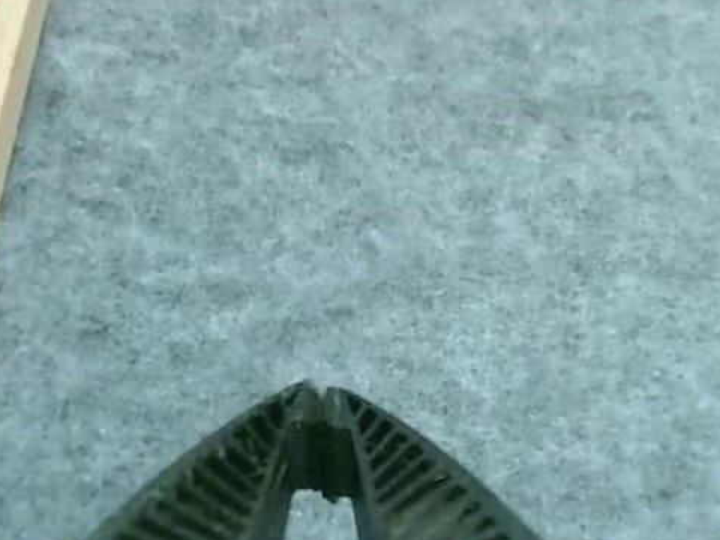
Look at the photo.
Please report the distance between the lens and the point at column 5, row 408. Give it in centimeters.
Close to 14.5 cm.

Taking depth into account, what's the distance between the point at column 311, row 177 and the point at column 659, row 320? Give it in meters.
About 0.089 m, straight-line.

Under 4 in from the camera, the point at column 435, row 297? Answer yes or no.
no

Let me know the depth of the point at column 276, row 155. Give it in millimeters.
About 166 mm.

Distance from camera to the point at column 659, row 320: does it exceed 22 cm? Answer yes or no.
no

